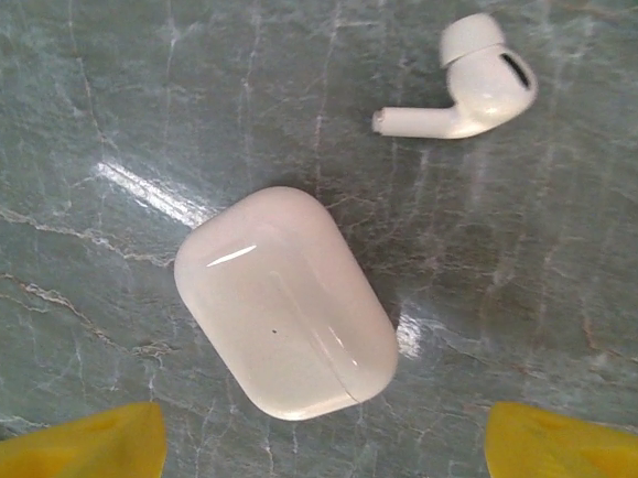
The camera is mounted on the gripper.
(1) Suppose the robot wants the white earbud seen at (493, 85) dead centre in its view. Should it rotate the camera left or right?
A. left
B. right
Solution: B
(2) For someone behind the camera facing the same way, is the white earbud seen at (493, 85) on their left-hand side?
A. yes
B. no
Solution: B
